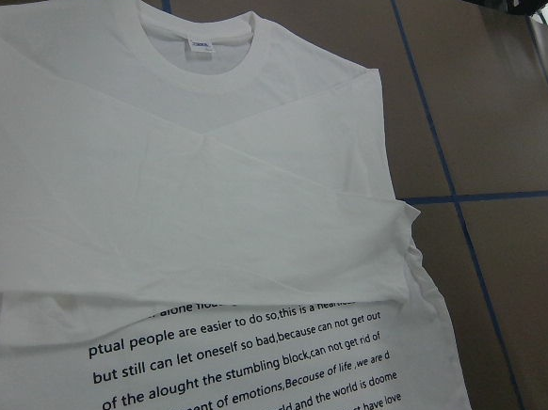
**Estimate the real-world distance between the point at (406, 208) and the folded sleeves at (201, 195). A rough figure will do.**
Approximately 27 cm.

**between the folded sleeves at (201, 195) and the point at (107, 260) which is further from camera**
The folded sleeves at (201, 195), it's more distant.

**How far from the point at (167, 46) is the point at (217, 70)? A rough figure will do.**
Looks like 6 cm.

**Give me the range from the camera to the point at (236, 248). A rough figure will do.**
That's 46 cm.

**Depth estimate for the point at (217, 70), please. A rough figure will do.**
I'd estimate 52 cm.

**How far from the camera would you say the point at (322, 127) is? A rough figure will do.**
57 cm or so.

